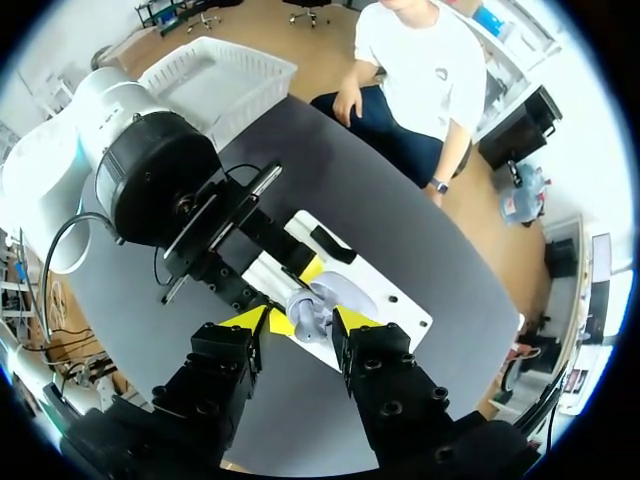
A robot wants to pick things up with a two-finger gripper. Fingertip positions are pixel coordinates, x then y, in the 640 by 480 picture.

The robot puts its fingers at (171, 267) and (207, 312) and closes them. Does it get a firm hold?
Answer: Yes

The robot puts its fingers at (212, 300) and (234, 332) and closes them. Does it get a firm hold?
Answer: No

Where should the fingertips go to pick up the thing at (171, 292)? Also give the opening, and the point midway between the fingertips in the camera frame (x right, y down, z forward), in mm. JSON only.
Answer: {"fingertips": [[178, 277], [199, 301]], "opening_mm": 28, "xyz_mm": [-98, 46, 150]}

